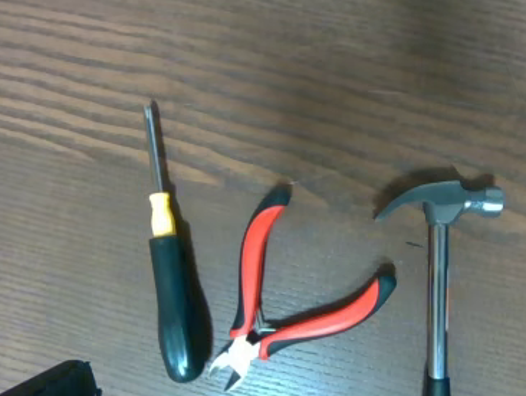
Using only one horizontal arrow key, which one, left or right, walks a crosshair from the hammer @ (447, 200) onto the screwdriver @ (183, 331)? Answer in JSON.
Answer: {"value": "left"}
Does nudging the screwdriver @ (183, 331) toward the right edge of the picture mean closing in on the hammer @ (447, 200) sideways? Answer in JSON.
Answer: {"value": "yes"}
